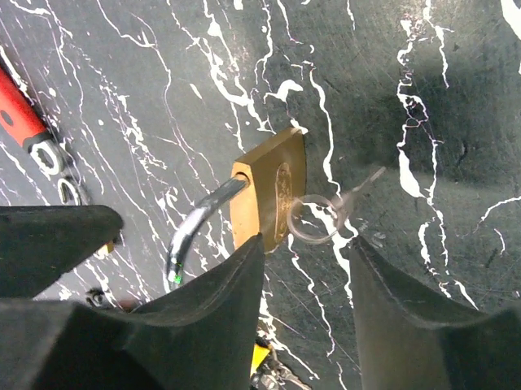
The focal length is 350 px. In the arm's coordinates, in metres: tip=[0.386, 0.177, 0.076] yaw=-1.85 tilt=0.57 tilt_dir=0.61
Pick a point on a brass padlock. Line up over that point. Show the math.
Brass padlock: pixel (265, 184)
Going straight down, the gripper lands at: (354, 184)
Gap right in the image: about -0.029 m
Gap up in the image: about 0.014 m
Image right, in the arm's axes = (cos(yaw), sin(yaw)) = (cos(-1.85), sin(-1.85)) = (-0.276, -0.961)
Image up, in the arm's axes = (-sin(yaw), cos(yaw)) = (0.961, -0.276)
Move = gap right * image right + gap up * image up = -0.029 * (-0.276, -0.961) + 0.014 * (0.961, -0.276) = (0.021, 0.024) m
Goal = tip + move = (0.386, 0.177) + (0.021, 0.024) = (0.407, 0.201) m
Distance to move = sqrt(0.021^2 + 0.024^2) = 0.032 m
Lined up already (within 0.02 m)? 0.032 >= 0.02, so no
